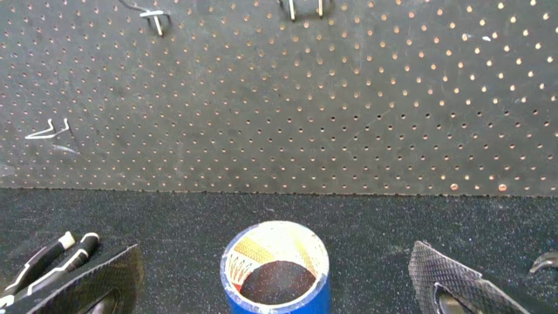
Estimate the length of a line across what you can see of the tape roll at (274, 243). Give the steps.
Actual span ~ 8.5 cm
Opposite edges: (221, 267), (329, 267)
Span in the image = 329 - 221 = 108 px
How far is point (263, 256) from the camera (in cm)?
28.2
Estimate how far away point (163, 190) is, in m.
0.43
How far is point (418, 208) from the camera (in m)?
0.33
